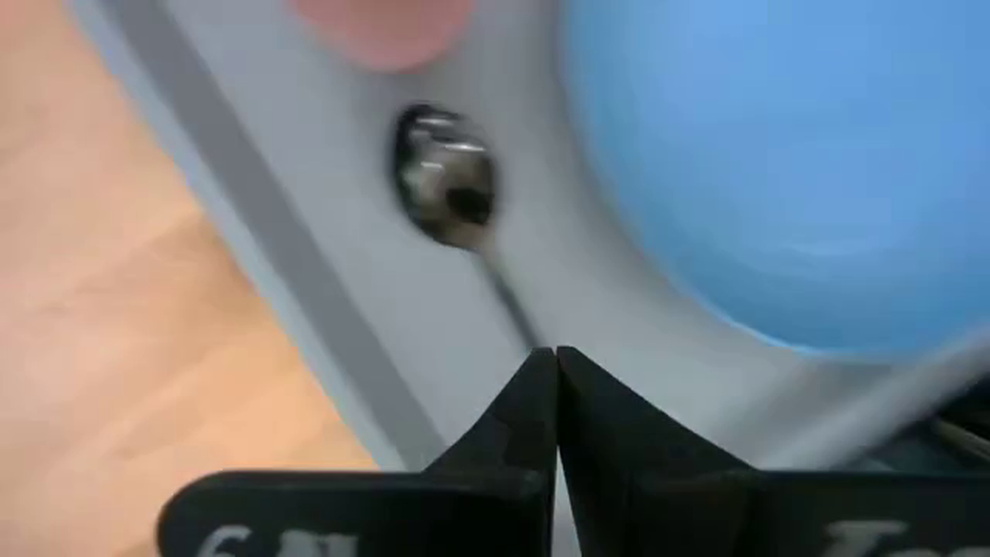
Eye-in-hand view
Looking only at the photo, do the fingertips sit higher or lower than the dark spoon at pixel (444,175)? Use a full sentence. The fingertips are lower in the photo.
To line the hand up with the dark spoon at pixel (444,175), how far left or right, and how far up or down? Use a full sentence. Move 3.1 cm to the left and 2.9 cm up to align with the dark spoon at pixel (444,175).
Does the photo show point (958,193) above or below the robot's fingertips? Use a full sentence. Point (958,193) appears above the robot's fingertips in the photo.
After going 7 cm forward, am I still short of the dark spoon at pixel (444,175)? Yes
